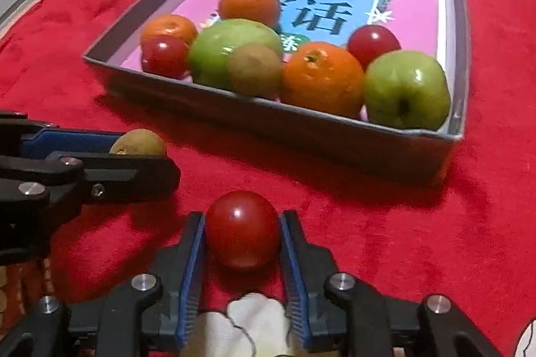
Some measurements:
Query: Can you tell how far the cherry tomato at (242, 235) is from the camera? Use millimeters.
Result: I'd estimate 102 mm.
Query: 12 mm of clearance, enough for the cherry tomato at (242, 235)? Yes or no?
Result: No
